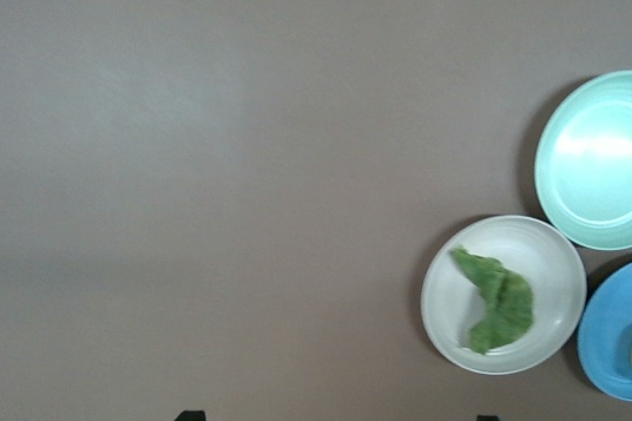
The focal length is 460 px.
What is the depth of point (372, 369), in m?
0.579
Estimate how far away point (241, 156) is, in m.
0.504
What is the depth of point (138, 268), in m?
0.525
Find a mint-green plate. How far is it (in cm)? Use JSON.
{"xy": [619, 159], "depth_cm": 52.9}
